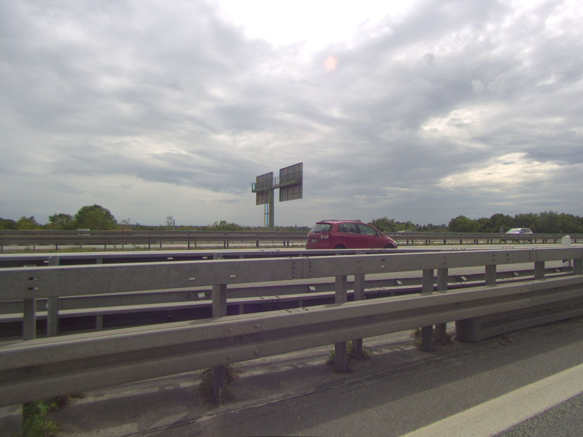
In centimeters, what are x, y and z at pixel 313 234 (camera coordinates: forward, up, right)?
(1347, -57, 84)

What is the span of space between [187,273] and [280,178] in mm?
46034

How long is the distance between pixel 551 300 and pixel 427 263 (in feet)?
10.6

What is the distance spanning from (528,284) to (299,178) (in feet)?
130

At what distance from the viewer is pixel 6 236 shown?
49.4 ft

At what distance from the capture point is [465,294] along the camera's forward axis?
4162 mm

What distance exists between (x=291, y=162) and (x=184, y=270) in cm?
4373

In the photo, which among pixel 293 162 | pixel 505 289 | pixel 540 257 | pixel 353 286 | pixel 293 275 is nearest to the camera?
pixel 293 275

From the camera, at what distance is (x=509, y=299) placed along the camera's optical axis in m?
4.62

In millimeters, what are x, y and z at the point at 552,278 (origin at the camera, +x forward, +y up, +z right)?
(5310, -835, 3799)

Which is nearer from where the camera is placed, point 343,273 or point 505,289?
point 343,273

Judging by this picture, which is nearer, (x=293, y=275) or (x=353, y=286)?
(x=293, y=275)

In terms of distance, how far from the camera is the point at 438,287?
4.58 metres

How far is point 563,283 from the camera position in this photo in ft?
18.6

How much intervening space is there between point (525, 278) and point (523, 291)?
514 mm

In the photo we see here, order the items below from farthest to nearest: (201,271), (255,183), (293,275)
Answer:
(255,183), (293,275), (201,271)

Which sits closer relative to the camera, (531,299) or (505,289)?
(505,289)

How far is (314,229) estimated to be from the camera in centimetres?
1367

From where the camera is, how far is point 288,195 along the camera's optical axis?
152 ft

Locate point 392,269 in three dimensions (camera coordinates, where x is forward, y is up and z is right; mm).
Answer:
(3848, -519, 1074)

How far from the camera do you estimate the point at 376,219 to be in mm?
69896

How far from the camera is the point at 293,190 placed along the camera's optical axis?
1783 inches

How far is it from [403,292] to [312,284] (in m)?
1.27
